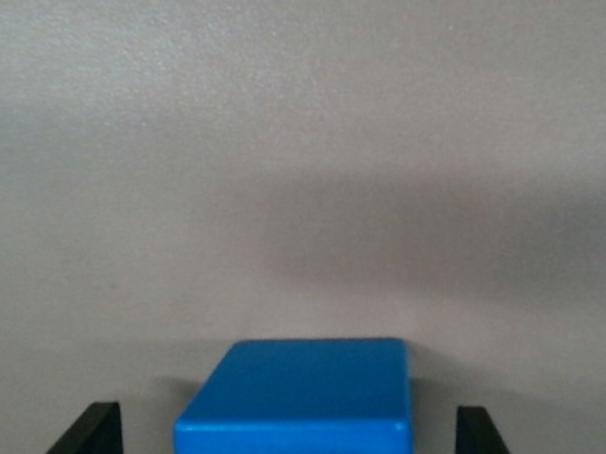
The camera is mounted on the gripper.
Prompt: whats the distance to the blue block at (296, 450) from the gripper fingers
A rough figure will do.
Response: 0.05 m

